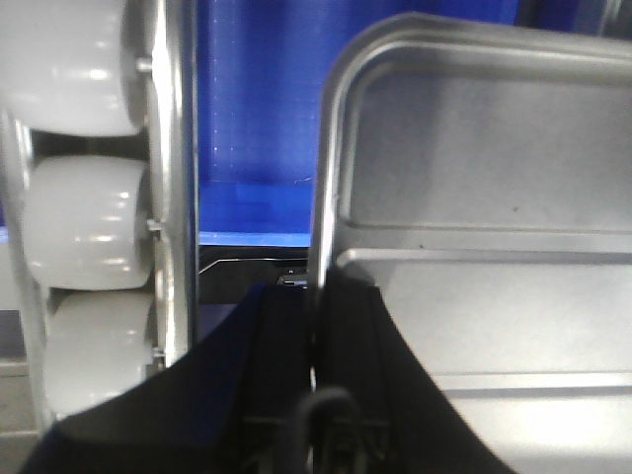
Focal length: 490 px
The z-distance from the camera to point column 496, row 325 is 13.4 centimeters.
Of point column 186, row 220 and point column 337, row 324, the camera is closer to point column 337, row 324.
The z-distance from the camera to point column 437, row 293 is 12.7 centimeters.
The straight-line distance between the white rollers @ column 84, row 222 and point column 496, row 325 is 10.7 centimeters.
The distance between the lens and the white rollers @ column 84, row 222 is 10.6 centimeters.
